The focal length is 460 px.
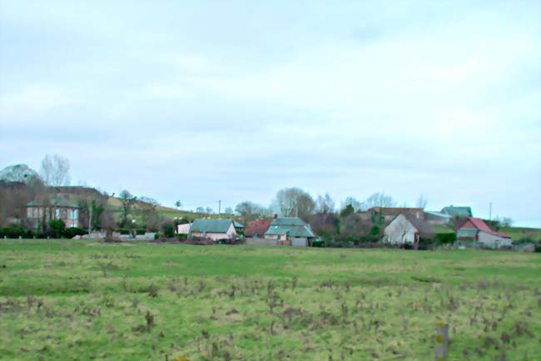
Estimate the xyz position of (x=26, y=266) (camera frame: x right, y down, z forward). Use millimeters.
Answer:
(-12340, 4330, 23172)

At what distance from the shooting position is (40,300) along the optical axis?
1388 centimetres

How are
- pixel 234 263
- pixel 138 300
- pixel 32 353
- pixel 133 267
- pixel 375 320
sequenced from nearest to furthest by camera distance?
pixel 32 353 < pixel 375 320 < pixel 138 300 < pixel 133 267 < pixel 234 263

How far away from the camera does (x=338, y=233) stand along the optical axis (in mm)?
75500

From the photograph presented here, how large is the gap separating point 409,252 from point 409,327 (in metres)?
43.9

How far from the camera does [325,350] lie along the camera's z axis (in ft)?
32.8

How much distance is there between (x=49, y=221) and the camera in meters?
69.2

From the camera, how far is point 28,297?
14.1 meters

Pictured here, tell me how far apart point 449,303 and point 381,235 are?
58.4m

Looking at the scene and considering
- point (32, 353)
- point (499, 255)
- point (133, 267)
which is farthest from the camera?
point (499, 255)

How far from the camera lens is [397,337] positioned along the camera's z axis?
10891 millimetres

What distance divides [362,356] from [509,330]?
14.0 feet

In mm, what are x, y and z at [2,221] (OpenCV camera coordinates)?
(-42167, 6407, 72062)

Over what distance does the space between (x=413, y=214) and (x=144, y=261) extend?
195 ft

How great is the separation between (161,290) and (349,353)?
885cm

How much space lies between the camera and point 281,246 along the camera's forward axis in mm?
63094

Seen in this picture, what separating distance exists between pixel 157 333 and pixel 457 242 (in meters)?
68.3

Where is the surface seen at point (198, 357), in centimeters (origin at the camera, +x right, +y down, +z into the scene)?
(-149, 365, 950)

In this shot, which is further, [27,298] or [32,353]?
[27,298]

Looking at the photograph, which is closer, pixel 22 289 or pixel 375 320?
pixel 375 320

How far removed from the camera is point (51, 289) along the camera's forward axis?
16.8 metres

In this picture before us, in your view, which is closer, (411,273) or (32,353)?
(32,353)

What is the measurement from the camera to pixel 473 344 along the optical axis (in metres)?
10.4
